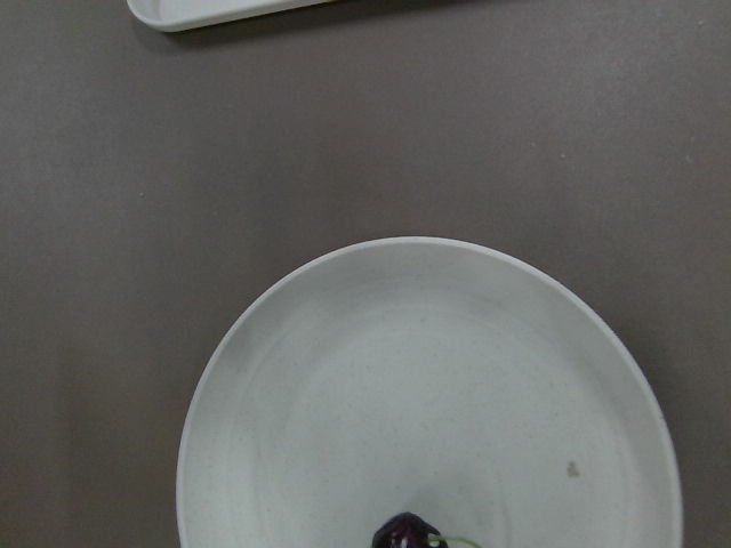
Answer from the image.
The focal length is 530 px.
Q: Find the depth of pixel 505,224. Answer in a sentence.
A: Pixel 505,224 sits 9.9in from the camera.
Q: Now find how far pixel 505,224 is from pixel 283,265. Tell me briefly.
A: Straight-line distance, pixel 283,265 to pixel 505,224: 4.4in.
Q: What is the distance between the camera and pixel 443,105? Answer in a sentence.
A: The picture puts pixel 443,105 at a depth of 10.6in.
